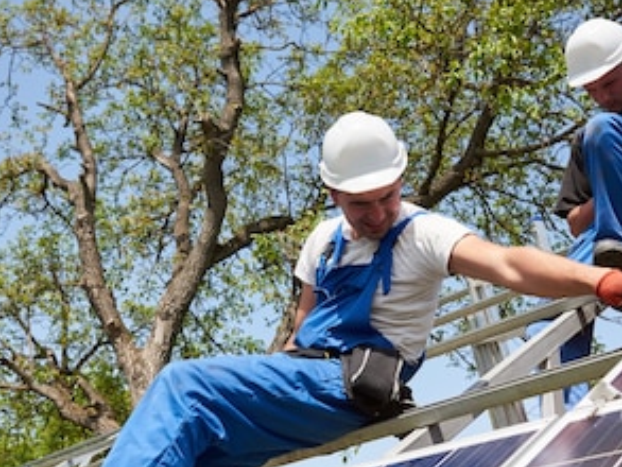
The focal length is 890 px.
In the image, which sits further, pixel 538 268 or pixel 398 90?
pixel 398 90

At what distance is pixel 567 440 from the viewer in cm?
225

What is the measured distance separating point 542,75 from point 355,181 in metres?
9.94

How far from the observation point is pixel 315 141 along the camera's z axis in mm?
15737

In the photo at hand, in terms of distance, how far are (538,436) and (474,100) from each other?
12284 millimetres

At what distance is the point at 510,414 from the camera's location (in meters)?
4.36

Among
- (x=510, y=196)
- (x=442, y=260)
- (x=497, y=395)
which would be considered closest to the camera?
(x=497, y=395)

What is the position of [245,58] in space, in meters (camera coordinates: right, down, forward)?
(-1.25, -3.32, 17.16)

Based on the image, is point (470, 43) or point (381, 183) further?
point (470, 43)

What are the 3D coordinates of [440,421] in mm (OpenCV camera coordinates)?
(503, 730, 3401)

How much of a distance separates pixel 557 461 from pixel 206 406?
1.83 metres

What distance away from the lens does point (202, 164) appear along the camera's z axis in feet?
53.5

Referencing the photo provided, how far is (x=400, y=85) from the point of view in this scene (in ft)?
45.2

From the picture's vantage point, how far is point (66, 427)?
19.5 metres

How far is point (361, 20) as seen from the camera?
41.2 feet

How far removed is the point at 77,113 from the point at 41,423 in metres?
6.18

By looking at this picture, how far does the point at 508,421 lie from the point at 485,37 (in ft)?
30.0

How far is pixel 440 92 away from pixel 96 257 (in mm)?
6203

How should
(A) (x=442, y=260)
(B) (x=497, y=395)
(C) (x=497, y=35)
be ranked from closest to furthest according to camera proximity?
1. (B) (x=497, y=395)
2. (A) (x=442, y=260)
3. (C) (x=497, y=35)

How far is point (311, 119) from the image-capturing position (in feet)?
51.6

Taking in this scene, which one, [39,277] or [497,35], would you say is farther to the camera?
[39,277]

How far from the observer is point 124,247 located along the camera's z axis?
1694 centimetres

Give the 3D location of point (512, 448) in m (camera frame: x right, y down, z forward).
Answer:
(0.57, 0.61, 2.48)
